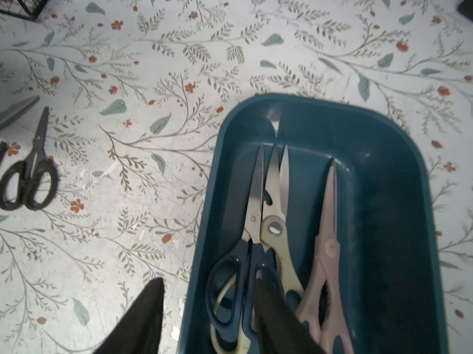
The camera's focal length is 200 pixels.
Left or right of the claw is the teal storage box seen at (392, 217)?
A: left
B: right
=> B
Please tell me the depth of the teal storage box seen at (392, 217) as seen from the camera.
A: 27 cm
B: 17 cm
C: 44 cm
D: 71 cm
=> B
